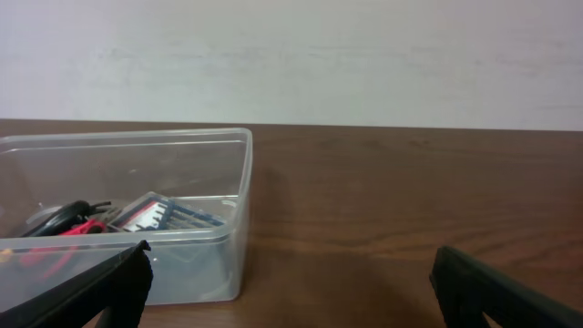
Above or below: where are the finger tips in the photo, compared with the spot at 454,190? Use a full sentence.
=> In the photo, the finger tips are below the spot at 454,190.
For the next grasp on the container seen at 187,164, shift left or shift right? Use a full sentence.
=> Relative to the gripper, the container seen at 187,164 is on the left.
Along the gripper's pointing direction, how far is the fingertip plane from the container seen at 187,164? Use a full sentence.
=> Looking down the gripper's axis, the fingertips are behind the container seen at 187,164 by 27.9 cm.
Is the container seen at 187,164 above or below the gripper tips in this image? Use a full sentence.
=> In the image, the container seen at 187,164 is above the gripper tips.
